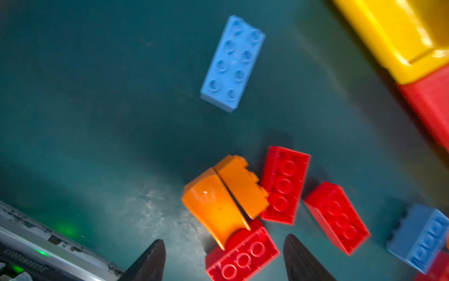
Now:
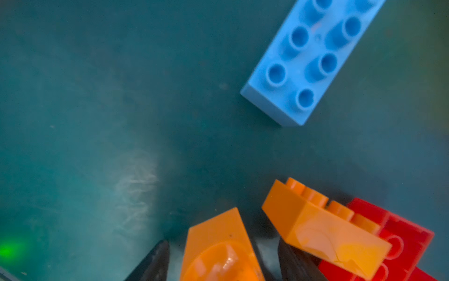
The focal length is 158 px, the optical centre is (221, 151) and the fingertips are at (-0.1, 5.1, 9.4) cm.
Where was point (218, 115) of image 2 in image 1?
[190, 112]
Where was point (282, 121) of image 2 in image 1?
[226, 109]
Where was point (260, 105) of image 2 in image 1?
[212, 102]
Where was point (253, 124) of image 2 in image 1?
[211, 114]
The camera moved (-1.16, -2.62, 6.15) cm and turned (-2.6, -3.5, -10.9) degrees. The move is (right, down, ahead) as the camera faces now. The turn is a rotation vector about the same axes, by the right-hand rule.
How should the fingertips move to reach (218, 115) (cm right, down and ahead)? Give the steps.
Match in image 1: (190, 112)
Lens distortion: small, but non-square pixels can throw off triangulation
Estimated depth ≈ 8.8 cm
Right of the camera = (x − centre x) × depth ÷ focal length = (218 − 221) × 8.8 ÷ 158 = -0.2 cm
Down from the camera = (y − centre y) × depth ÷ focal length = (115 − 151) × 8.8 ÷ 158 = -2.0 cm
Offset = (right, down, depth) − fingertips = (-0.2, -2.0, 8.8) − (-0.1, 5.1, 9.4) = (-0.1, -7.1, -0.6) cm
Would closing now pinch that exact spot? no
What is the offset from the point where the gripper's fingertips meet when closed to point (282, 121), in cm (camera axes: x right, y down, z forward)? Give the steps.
Match in image 1: (226, 109)
Lens distortion: small
With the camera's turn undone = (226, 109) rotated by (2.6, 3.5, 10.9) degrees = (244, 104)
Shift in x = 244 − 282 = -38 px
Pixels from centre = 244 − 221 = 23 px
Depth = (focal length × move right − pixels from centre × move ahead) ÷ shift = (158 × (-1.16) − 23 × 6.15) ÷ (-38) = (-183.28 − 141.45) ÷ (-38) = -324.73 ÷ (-38) = 8.5 cm
Right of the camera = (x − centre x) × depth ÷ focal length = (282 − 221) × 8.5 ÷ 158 = 3.3 cm
Down from the camera = (y − centre y) × depth ÷ focal length = (121 − 151) × 8.5 ÷ 158 = -1.6 cm
Offset = (right, down, depth) − fingertips = (3.3, -1.6, 8.5) − (-0.1, 5.1, 9.4) = (3.4, -6.7, -0.9) cm
Would closing now pinch that exact spot? no
